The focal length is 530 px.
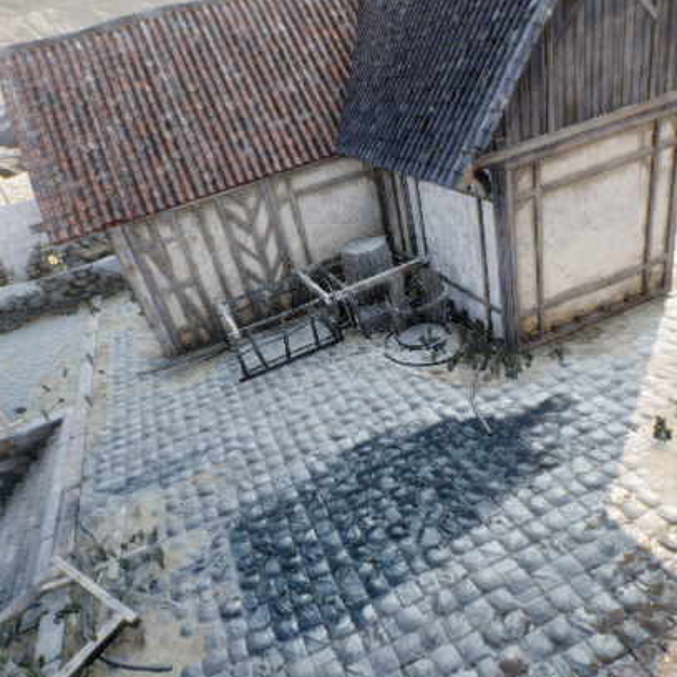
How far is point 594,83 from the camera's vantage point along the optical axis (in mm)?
7015

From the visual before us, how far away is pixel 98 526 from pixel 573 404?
665 centimetres

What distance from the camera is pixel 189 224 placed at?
32.6 feet

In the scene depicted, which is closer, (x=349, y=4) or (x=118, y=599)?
(x=118, y=599)

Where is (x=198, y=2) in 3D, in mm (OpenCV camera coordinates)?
(-2866, -6817, 11018)

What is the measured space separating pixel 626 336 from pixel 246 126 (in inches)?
298

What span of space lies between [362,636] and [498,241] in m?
5.40

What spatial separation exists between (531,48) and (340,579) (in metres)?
6.21

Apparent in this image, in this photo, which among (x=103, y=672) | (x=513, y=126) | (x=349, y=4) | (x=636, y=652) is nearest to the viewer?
(x=636, y=652)

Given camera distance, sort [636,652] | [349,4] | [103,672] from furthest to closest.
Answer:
[349,4]
[103,672]
[636,652]

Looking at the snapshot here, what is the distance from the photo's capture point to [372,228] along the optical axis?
11.2m

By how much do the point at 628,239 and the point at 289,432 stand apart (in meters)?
5.95

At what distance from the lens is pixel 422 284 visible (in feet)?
30.0

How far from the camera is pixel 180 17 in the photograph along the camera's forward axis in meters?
10.9

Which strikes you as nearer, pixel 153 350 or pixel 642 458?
pixel 642 458

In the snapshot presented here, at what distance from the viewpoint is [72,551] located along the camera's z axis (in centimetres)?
676

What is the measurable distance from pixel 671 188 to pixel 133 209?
872 cm

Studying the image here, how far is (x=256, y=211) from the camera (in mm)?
10221

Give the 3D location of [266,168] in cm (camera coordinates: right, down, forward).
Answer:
(-134, -312, 989)

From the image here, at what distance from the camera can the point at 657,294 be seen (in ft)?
29.1

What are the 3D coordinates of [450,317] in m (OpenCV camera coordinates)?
(1.92, -0.34, 9.19)

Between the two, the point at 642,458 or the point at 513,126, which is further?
the point at 513,126

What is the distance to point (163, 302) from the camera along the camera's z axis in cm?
1032
